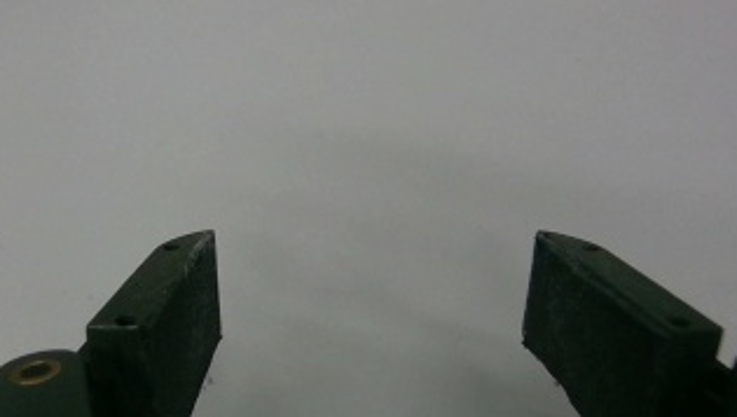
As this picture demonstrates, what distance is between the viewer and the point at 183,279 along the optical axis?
0.075 meters

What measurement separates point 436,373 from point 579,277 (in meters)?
0.046

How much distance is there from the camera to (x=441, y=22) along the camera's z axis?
0.199 meters

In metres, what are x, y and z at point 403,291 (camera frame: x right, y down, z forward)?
(0.008, 0.021, 0.128)

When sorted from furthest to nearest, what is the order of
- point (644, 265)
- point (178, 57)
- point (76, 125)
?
point (178, 57)
point (76, 125)
point (644, 265)

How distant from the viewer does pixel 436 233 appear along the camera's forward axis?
14.0 centimetres

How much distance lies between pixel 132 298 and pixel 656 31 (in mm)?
208

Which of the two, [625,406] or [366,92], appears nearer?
[625,406]

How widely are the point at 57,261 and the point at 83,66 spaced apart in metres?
0.082

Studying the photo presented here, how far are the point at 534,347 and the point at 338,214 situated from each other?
60 millimetres

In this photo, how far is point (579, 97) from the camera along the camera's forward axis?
0.176 m

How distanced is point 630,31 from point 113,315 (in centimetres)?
20.4

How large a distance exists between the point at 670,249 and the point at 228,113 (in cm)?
13.4

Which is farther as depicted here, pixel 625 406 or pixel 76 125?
pixel 76 125

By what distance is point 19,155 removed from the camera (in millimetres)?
149

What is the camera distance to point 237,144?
0.511 feet

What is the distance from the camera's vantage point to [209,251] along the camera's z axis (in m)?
0.088

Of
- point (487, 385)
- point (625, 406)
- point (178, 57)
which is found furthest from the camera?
point (178, 57)

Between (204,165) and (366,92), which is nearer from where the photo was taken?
(204,165)

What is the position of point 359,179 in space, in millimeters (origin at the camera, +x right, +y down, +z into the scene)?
(-3, -8, 150)

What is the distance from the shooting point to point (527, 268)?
134 millimetres

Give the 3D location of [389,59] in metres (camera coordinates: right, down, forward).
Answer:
(0.007, -0.053, 0.184)

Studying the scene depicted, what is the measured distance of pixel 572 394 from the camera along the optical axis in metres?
0.085
